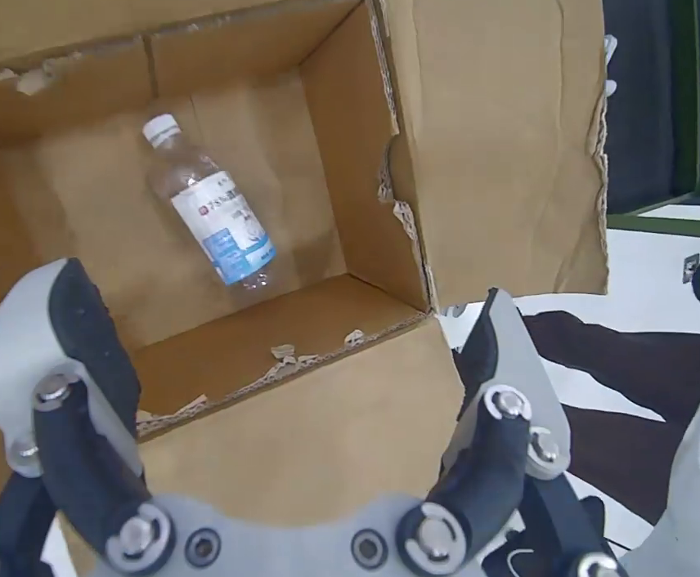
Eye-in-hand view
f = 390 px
From the viewpoint of this photo, the box near <351, 163> is 0.352 meters away.
The scene depth at the bottle near <213, 221> is 0.321 meters.
Of the point at <27, 355> and the point at <321, 14>, the lower depth value goes to the point at <27, 355>.
The distance from the camera to the point at <384, 313> comes out to 0.331 meters.
How much farther the point at <642, 361> is than the point at <82, 127> from the camera: 0.614 meters.
Ranking the point at <654, 532> and the point at <256, 386> by depth, the farther comes out as the point at <654, 532>.
